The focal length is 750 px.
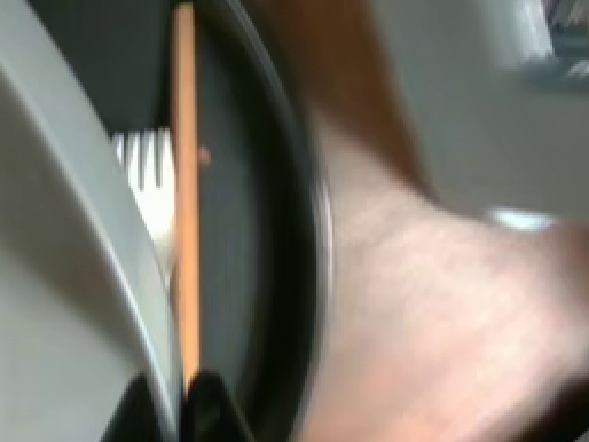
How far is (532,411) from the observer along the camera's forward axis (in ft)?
1.26

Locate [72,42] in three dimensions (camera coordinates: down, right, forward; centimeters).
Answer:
(-5.9, -7.4, 23.7)

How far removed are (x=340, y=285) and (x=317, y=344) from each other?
0.106ft

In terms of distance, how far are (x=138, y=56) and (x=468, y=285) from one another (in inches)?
7.16

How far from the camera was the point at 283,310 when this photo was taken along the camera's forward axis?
0.30 m

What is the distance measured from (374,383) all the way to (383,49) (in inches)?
5.63

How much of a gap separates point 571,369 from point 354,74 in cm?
19.4

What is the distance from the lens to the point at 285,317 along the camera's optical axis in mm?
296

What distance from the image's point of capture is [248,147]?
27.6 centimetres

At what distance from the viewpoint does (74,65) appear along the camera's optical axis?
0.24m

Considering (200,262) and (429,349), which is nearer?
(200,262)

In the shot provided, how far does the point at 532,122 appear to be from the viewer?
0.827 feet

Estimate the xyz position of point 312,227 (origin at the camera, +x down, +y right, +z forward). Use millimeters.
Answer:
(2, 6, 282)

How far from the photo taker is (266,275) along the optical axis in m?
0.29

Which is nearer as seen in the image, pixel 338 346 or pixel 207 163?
pixel 207 163

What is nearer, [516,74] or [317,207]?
[516,74]

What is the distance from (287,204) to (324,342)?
0.07 meters

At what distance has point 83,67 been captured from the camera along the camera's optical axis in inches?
9.48

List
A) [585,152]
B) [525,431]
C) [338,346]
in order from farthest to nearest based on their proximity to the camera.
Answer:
[525,431]
[338,346]
[585,152]

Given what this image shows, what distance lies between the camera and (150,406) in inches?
3.23

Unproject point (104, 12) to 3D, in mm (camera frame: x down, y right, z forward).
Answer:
(-70, -64, 239)

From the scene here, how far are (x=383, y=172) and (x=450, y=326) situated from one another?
0.268ft

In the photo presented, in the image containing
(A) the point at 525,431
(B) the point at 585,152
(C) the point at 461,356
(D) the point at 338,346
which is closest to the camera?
(B) the point at 585,152
